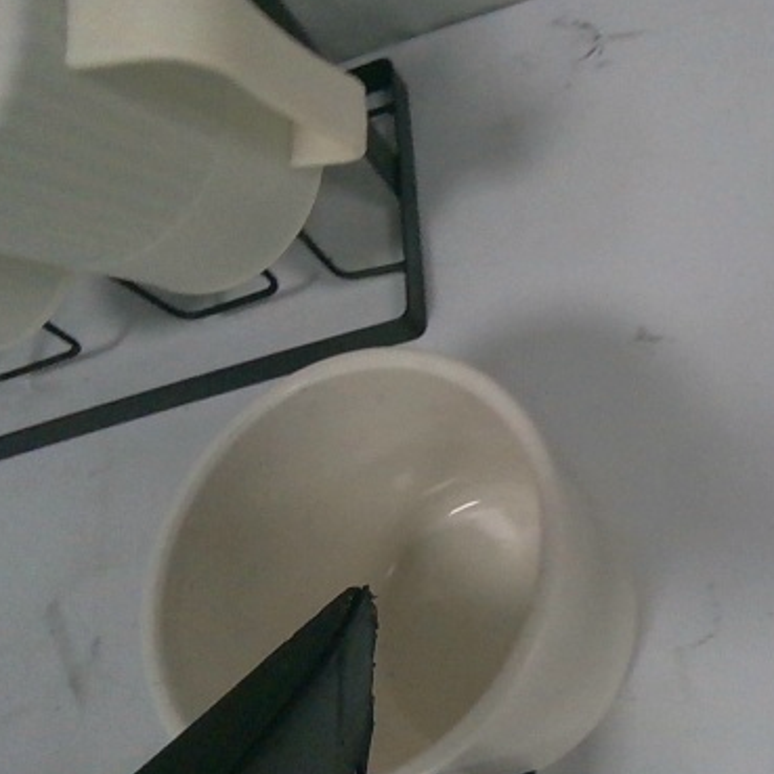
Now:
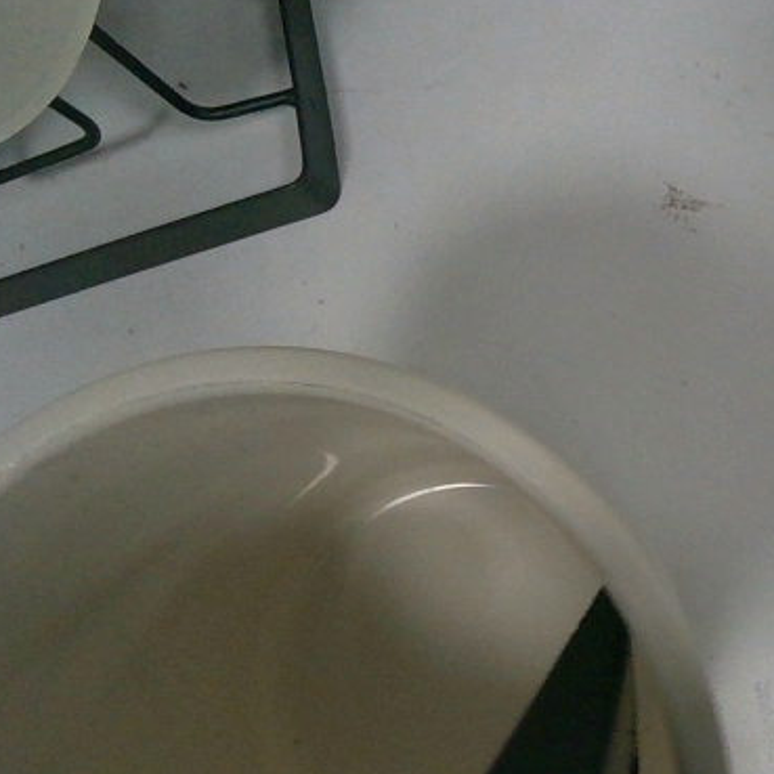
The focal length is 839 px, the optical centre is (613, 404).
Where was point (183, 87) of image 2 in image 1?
[333, 259]
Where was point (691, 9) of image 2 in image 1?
[659, 219]
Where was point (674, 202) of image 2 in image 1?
[642, 336]
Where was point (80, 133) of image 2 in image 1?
[266, 285]
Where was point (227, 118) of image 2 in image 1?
[361, 278]
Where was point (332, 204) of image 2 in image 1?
[421, 333]
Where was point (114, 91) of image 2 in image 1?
[288, 261]
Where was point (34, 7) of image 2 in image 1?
[280, 212]
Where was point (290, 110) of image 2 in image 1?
[401, 274]
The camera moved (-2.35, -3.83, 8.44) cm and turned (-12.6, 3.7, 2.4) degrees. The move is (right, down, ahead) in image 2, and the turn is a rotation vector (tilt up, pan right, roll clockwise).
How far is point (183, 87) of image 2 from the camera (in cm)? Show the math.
Match in image 1: (333, 259)
Lens distortion: small
With the camera's turn undone = (333, 259) rotated by (12.6, -3.7, -2.4) degrees = (240, 66)
Parallax in x = 240 - 183 = 57 px
Pixels from centre = 240 - 613 = -373 px
Depth = (focal length · move right - pixels from centre · move ahead) / parallax = (839 · (-2.35) - (-373) · 8.44) / 57 = (-1971.65 - (-3148.12)) / 57 = 1176.47 / 57 = 20.6 cm
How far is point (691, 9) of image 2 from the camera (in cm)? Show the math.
Match in image 1: (659, 219)
Lens distortion: small
With the camera's turn undone = (659, 219) rotated by (12.6, -3.7, -2.4) degrees = (594, 12)
Parallax in x = 594 - 691 = -97 px
Pixels from centre = 594 - 613 = -19 px
Depth = (focal length · move right - pixels from centre · move ahead) / parallax = (839 · (-2.35) - (-19) · 8.44) / (-97) = (-1971.65 - (-160.36)) / (-97) = -1811.29 / (-97) = 18.7 cm
